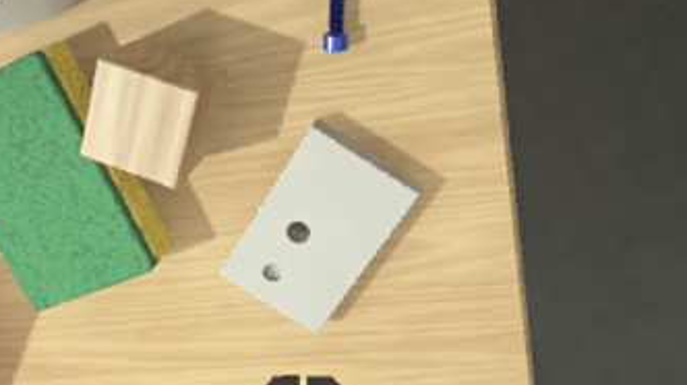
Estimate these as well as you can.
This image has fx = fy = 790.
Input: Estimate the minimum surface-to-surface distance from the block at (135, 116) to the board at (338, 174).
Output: About 1.1 inches
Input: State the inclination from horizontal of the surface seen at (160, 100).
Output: About 0 deg
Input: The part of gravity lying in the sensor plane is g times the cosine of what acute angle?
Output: About 68 deg
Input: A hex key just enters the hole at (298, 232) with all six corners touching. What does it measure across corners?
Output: About 0.4 inches
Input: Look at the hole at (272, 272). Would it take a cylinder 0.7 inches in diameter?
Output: No
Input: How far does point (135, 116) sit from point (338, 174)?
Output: About 3.0 inches
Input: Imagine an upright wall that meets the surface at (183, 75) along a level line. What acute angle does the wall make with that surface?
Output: About 1 deg
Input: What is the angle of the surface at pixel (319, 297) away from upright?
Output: About 90 deg
